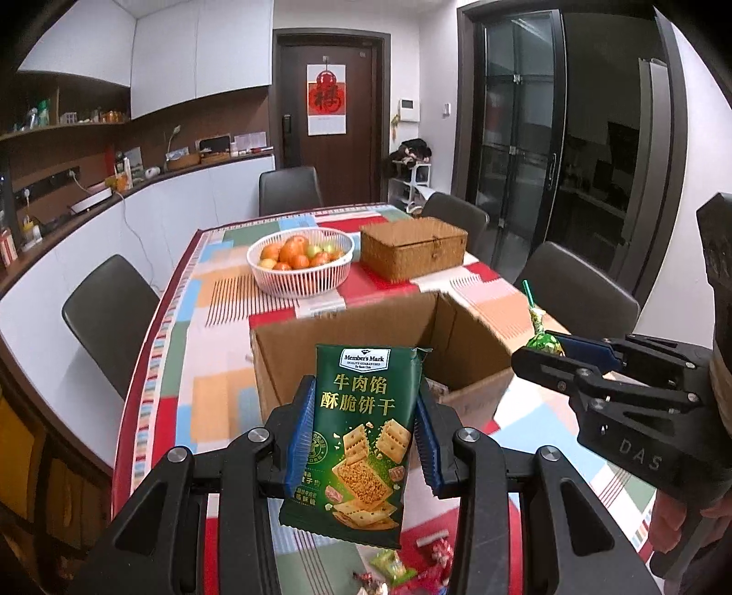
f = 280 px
depth of the green cracker packet: 9.7 centimeters.
real distance the point at x=513, y=132 to the open cardboard box @ x=462, y=330: 169.0 centimeters.
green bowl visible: NO.
patterned tablecloth in frame: YES.
camera range to the closed wicker box: 61.7 centimeters.
the point at x=363, y=324–the point at x=394, y=125 distance: 235.1 centimeters.
